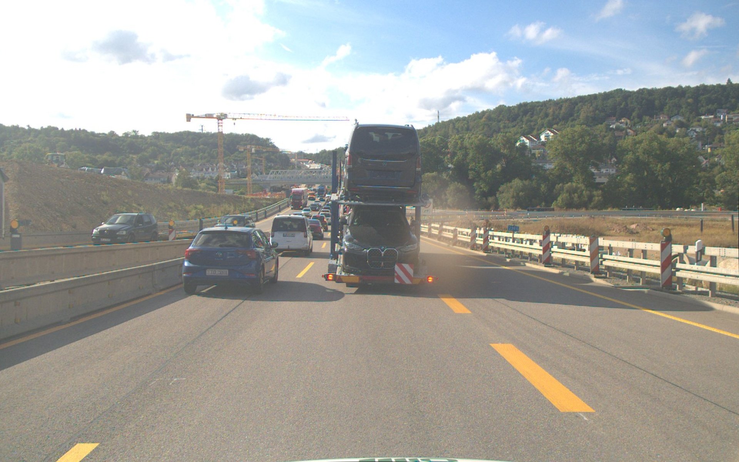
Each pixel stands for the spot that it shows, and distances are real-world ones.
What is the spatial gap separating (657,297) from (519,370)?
28.8ft

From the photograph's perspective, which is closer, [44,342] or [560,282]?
[44,342]

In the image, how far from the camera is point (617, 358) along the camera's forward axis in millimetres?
7407

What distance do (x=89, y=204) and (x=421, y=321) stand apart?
44029 mm

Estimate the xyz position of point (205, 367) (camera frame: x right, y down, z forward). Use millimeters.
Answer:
(-1863, 1465, 6820)

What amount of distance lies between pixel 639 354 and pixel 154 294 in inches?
388

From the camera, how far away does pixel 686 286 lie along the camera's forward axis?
1722 centimetres

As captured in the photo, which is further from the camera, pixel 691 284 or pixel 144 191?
pixel 144 191

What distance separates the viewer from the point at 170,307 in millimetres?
11571

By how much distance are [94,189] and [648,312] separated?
2010 inches

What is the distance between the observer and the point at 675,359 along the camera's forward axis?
7.43 metres

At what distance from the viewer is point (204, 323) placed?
982cm

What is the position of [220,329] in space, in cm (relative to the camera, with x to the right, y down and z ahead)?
(-229, 144, 921)

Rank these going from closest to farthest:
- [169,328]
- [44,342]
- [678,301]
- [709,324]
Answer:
[44,342] < [169,328] < [709,324] < [678,301]

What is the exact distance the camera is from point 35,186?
42794 millimetres

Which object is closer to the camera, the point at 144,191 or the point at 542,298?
the point at 542,298

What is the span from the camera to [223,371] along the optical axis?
6605 mm

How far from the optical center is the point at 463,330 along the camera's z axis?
9.37 metres

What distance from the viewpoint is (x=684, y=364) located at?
7095 mm

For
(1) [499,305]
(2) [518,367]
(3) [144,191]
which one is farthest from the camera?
(3) [144,191]

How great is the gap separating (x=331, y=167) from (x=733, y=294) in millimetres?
10526

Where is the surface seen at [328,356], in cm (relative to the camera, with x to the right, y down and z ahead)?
(-56, 146, 736)

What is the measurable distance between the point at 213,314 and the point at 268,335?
2.38 metres
